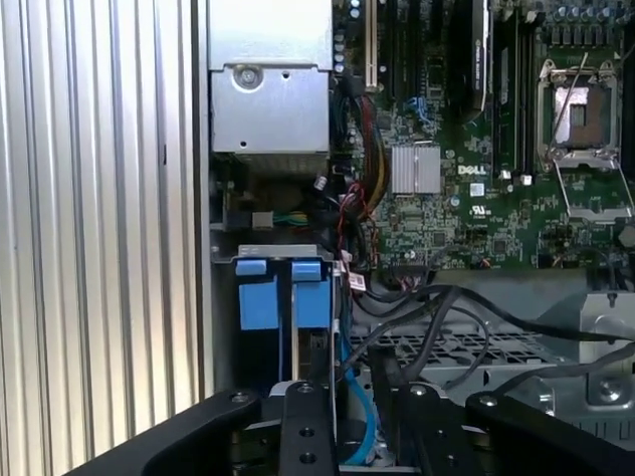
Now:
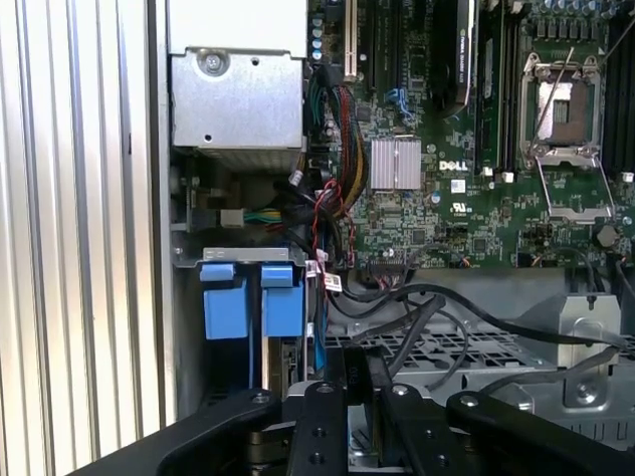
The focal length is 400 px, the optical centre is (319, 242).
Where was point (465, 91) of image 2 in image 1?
[482, 98]
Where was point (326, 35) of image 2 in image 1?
[347, 49]
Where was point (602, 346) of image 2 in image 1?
[624, 343]
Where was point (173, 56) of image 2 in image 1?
[213, 72]
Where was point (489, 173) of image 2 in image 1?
[507, 176]
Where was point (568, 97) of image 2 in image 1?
[584, 101]
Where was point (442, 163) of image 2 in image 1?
[461, 167]
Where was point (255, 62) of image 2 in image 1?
[286, 75]
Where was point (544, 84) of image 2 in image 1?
[559, 90]
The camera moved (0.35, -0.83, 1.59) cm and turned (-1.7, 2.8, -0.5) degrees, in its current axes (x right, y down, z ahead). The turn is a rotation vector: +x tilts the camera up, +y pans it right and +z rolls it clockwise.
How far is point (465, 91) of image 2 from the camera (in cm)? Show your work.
Match in image 1: (482, 98)
Lens distortion: small
Without the rotation = (482, 98) rotated by (1.7, -2.8, 0.5) degrees = (463, 89)
Shift in x = 463 - 465 = -2 px, too small to triangulate
Depth ≈ 27.9 cm
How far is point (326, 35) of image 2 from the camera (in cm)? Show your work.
Match in image 1: (347, 49)
Lens distortion: small
Without the rotation = (347, 49) rotated by (1.7, -2.8, 0.5) degrees = (329, 35)
Shift in x = 329 - 326 = 3 px, too small to triangulate
Depth ≈ 33.1 cm
